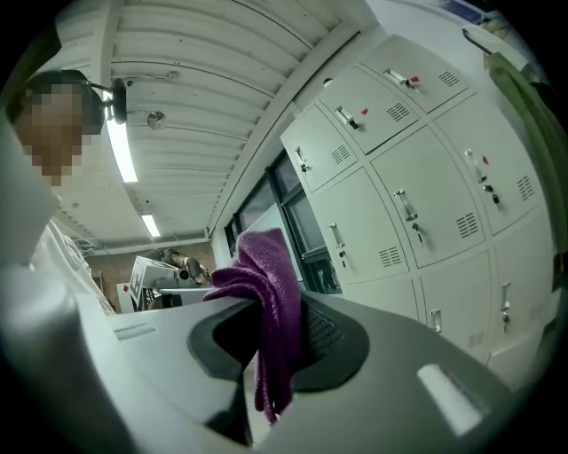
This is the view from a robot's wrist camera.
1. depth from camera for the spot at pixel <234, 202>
288.3 centimeters.
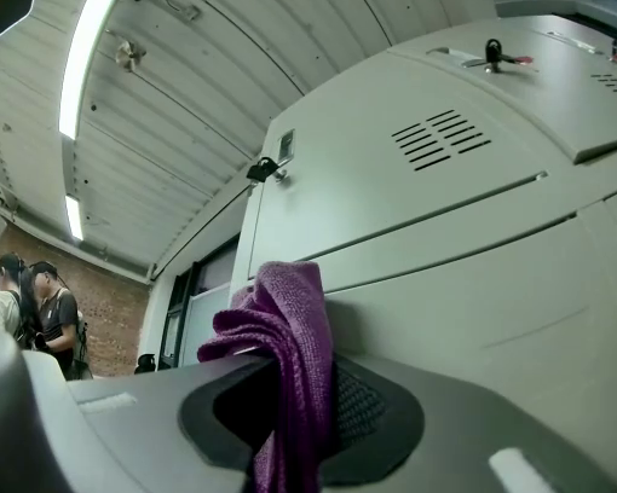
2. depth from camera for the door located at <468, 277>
7.8 centimeters.
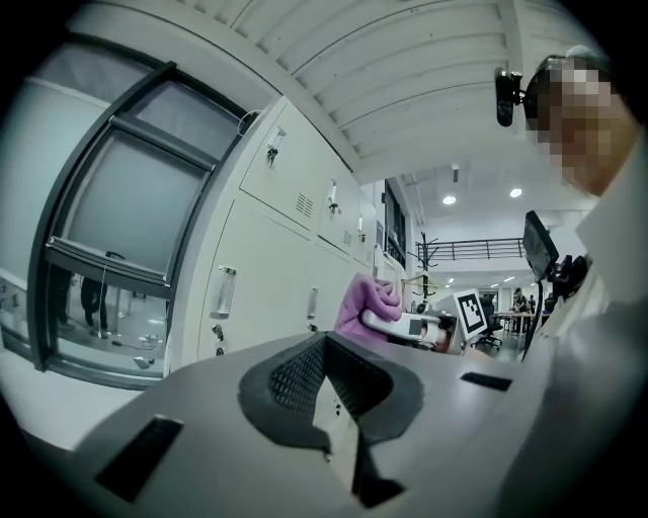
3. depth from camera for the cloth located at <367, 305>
17.7 centimeters.
